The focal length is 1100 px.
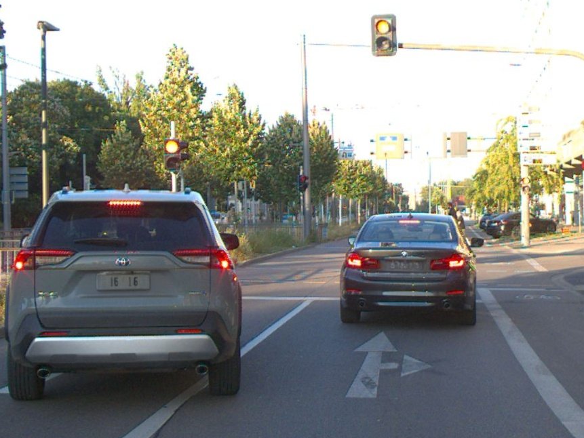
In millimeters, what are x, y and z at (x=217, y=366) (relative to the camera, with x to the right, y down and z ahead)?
(-594, 1125, 8796)

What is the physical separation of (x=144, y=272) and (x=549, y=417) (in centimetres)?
316

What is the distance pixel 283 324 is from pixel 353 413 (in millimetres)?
6303

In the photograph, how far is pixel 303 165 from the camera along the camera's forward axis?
61.6 meters

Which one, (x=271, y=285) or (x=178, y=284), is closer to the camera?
(x=178, y=284)

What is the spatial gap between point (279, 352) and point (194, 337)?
353 centimetres

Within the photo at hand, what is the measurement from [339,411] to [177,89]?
28.3m

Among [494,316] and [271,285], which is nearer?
[494,316]

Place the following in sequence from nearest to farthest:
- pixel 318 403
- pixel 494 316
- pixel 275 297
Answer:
pixel 318 403, pixel 494 316, pixel 275 297

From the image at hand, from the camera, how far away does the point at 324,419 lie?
7.95 metres

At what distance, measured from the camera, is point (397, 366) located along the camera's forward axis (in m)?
10.5

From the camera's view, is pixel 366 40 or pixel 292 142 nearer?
pixel 366 40

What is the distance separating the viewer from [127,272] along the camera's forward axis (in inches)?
320

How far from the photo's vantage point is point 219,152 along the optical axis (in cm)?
4442

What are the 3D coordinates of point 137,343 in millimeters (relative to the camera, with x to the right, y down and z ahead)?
(-1134, 872, 8135)

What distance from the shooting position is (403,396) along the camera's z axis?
8938 millimetres

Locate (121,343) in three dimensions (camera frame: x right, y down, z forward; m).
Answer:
(-1.25, 0.87, 8.09)

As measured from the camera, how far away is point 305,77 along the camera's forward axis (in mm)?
54784

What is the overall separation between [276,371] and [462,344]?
2826mm

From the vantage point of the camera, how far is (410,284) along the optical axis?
554 inches

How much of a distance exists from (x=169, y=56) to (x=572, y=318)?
77.2ft

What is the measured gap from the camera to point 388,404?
8531 millimetres

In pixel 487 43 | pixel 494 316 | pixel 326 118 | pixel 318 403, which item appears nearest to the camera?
pixel 318 403
